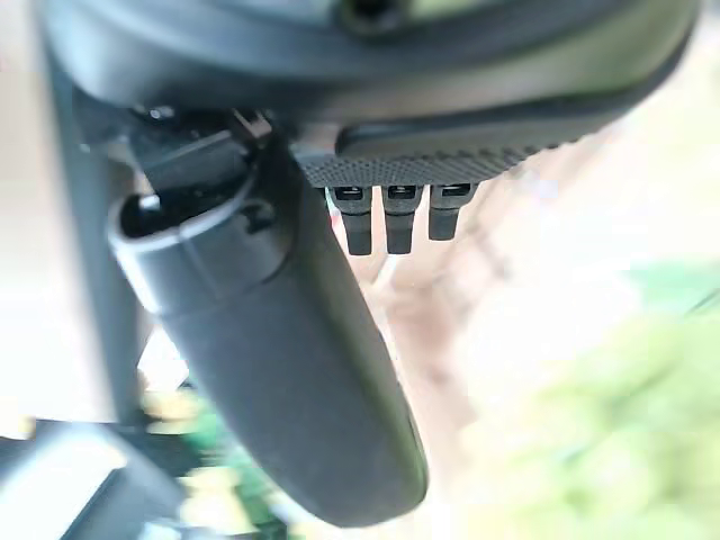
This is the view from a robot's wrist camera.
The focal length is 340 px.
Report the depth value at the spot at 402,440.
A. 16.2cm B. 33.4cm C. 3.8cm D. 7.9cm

D

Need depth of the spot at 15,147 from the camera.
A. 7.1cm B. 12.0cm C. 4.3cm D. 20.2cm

B

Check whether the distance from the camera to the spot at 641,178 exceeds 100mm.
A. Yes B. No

A

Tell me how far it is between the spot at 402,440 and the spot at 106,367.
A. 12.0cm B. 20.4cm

B

